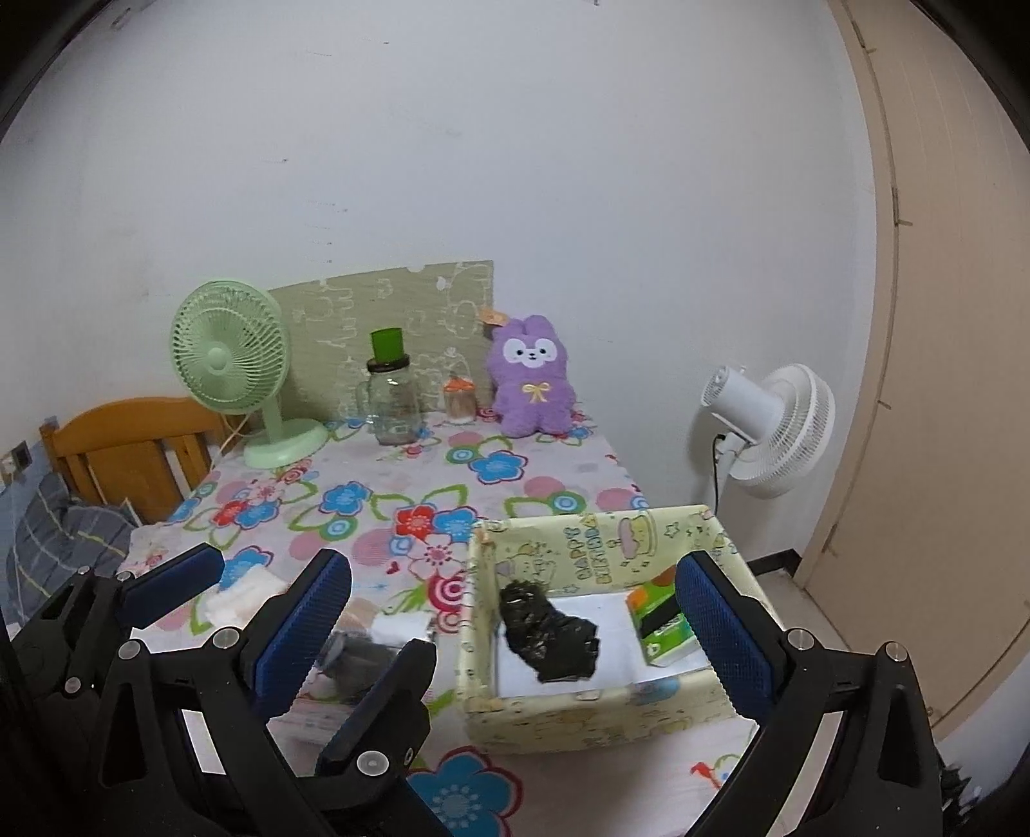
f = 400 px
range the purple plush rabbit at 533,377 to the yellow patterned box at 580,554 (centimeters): 38.8
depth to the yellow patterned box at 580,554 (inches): 12.1
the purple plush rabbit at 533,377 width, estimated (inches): 5.1
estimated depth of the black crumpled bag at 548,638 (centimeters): 26.5
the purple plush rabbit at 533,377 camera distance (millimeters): 642
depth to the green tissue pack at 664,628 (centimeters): 26.4
